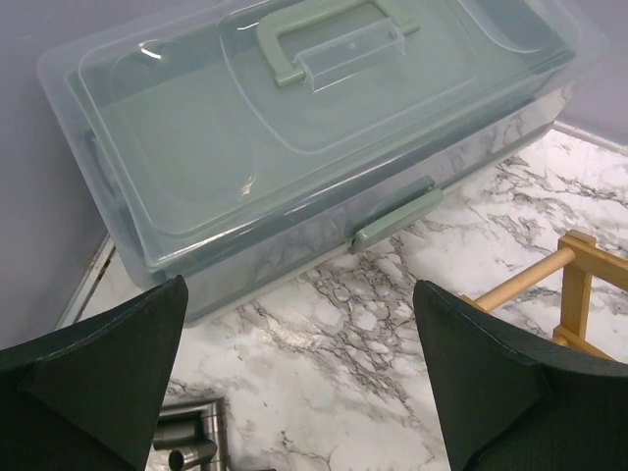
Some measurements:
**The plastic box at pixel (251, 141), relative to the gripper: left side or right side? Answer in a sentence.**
With respect to the fingers, the plastic box is located on the left.

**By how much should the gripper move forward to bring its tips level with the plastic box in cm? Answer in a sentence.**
Only counting the approach direction, the plastic box is forward of the fingertip plane by 12.6cm.

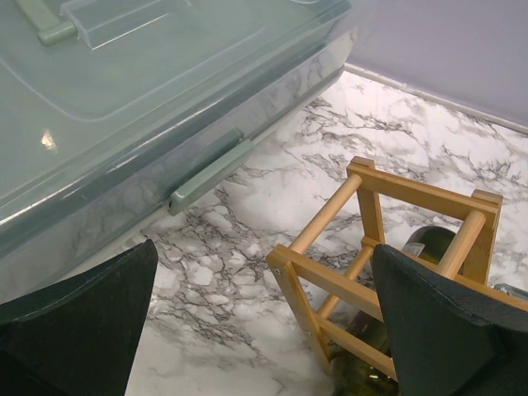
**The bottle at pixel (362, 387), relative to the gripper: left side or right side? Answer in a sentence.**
With respect to the fingers, the bottle at pixel (362, 387) is located on the right.

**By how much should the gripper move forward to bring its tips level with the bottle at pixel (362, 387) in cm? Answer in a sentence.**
Only counting the approach direction, the bottle at pixel (362, 387) is forward of the fingertip plane by 0.9cm.

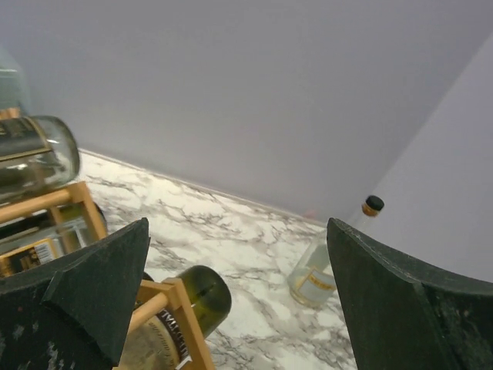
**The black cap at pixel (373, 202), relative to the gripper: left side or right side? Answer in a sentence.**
With respect to the fingers, the black cap at pixel (373, 202) is located on the right.

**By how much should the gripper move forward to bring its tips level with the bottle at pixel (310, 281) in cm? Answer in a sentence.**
Only counting the approach direction, the bottle at pixel (310, 281) is forward of the fingertip plane by 14.3cm.

